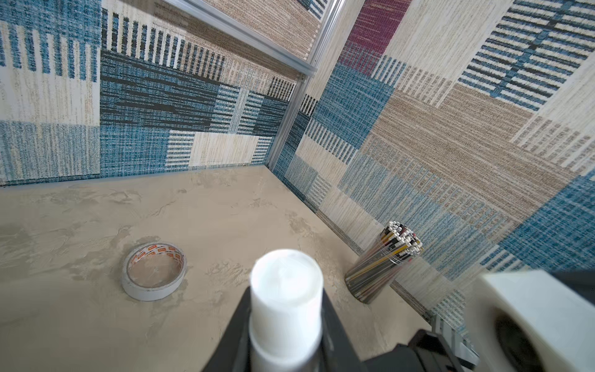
<question>depth of the tape roll at 153,272
I need it in mm.</question>
<answer>Looks like 358 millimeters.</answer>
<question>How much distance separates the camera from the surface at 398,258? I need it in mm.</question>
<answer>Close to 444 millimeters.</answer>
<question>What margin of depth does the surface at 253,109 have over the surface at 241,262? I need it in mm.</question>
<answer>Just about 257 millimeters.</answer>
<question>Is the surface at 146,263 more in the foreground than the surface at 103,117? Answer yes or no.</question>
<answer>yes</answer>
